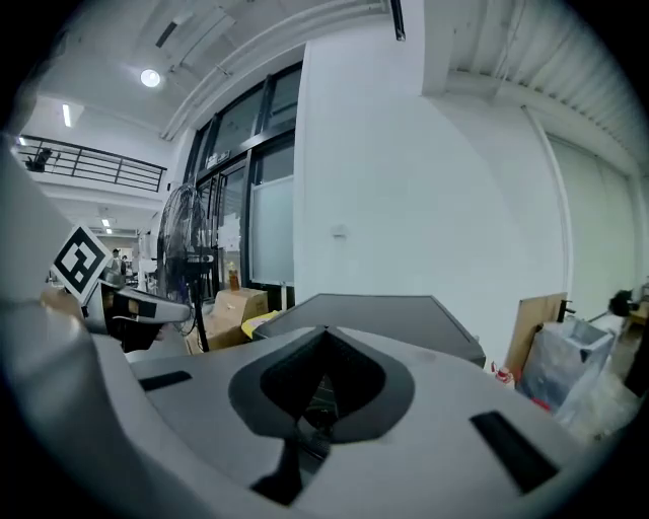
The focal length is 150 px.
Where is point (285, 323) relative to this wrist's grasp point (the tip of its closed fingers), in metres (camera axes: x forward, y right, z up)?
(0.352, -0.135, -0.174)

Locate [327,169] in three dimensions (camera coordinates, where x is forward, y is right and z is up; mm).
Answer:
(1113, -18, 658)

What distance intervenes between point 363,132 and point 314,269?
1.141 m

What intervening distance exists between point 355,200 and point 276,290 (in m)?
1.407

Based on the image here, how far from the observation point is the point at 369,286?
0.998m

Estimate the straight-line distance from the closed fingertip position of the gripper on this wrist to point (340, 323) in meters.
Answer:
0.386

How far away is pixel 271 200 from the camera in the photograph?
1.739 metres

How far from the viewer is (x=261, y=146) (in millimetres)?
1769

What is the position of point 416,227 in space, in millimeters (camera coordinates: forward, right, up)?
(891, 552, 166)

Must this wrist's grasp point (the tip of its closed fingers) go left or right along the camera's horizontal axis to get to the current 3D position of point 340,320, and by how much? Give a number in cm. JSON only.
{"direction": "right", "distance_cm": 4.3}

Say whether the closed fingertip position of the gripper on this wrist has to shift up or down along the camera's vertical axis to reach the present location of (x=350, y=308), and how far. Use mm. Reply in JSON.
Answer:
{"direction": "down", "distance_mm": 171}

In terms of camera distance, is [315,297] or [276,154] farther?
[276,154]

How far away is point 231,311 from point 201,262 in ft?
2.687

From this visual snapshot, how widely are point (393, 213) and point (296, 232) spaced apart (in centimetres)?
72.9

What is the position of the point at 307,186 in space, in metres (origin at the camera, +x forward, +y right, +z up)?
(1.173, -0.175, 0.548)

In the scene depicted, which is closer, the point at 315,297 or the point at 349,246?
the point at 315,297

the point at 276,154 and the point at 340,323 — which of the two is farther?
the point at 276,154

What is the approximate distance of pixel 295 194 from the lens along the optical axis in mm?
1192

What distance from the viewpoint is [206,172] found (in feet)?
7.321

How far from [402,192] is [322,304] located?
0.854 meters

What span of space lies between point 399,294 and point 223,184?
2.876m

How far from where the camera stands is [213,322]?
1.115m

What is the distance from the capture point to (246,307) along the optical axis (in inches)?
48.78

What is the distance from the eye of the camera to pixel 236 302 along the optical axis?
1281 millimetres

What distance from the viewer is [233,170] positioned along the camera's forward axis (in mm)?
2006

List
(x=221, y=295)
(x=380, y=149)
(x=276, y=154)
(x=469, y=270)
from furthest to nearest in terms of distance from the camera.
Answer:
(x=276, y=154) → (x=221, y=295) → (x=380, y=149) → (x=469, y=270)

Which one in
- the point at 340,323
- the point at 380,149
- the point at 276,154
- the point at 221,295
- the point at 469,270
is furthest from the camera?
the point at 276,154
